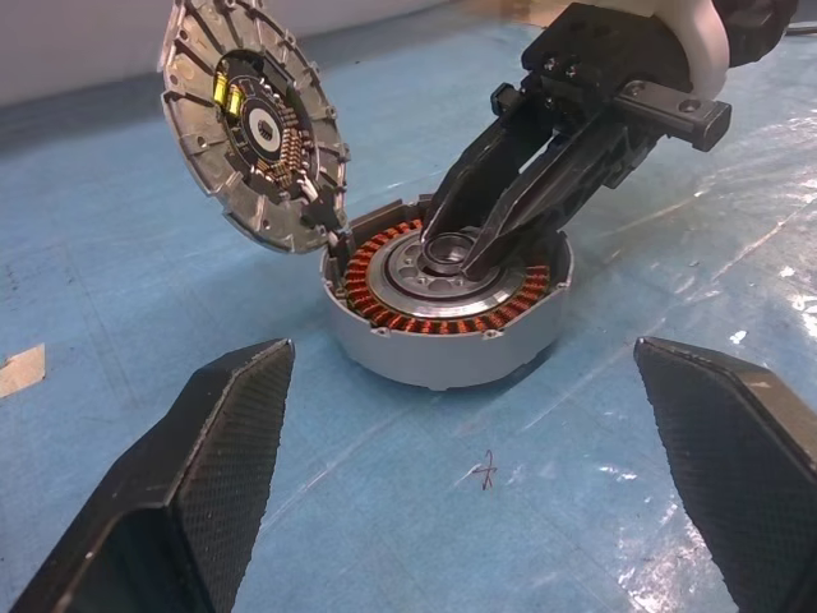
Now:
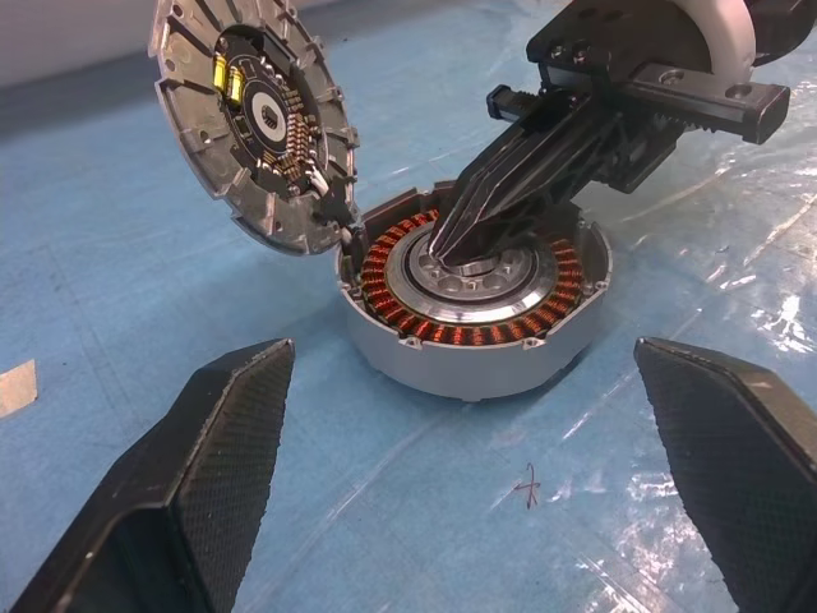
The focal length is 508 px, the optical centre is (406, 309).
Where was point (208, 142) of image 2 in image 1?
[204, 146]
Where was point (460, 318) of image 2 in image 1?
[430, 313]
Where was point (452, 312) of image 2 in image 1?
[424, 307]
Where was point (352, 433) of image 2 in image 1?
[329, 418]
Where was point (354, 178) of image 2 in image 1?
[343, 188]
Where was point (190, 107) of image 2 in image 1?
[190, 116]
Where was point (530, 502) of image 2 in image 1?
[486, 484]
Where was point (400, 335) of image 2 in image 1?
[372, 325]
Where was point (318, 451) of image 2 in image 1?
[296, 432]
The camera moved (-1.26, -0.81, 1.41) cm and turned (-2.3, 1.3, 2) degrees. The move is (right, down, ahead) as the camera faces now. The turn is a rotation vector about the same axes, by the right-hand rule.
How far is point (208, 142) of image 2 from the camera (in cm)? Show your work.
In image 1: (204, 146)
Lens distortion: small
Without the rotation = (204, 146) rotated by (2.3, -1.3, -2) degrees = (182, 129)
Disparity in x = 182 - 208 = -26 px
Pixels from centre = 182 - 406 = -224 px
Depth = (focal length · move right - pixels from centre · move ahead) / disparity = (508 · (-1.26) - (-224) · 1.41) / (-26) = (-640.08 - (-315.84)) / (-26) = -324.24 / (-26) = 12.5 cm
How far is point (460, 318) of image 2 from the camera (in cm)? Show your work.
In image 1: (430, 313)
Lens distortion: small
Without the rotation = (430, 313) rotated by (2.3, -1.3, -2) degrees = (418, 292)
Disparity in x = 418 - 460 = -42 px
Pixels from centre = 418 - 406 = 12 px
Depth = (focal length · move right - pixels from centre · move ahead) / disparity = (508 · (-1.26) - 12 · 1.41) / (-42) = (-640.08 - 16.92) / (-42) = -657 / (-42) = 15.6 cm
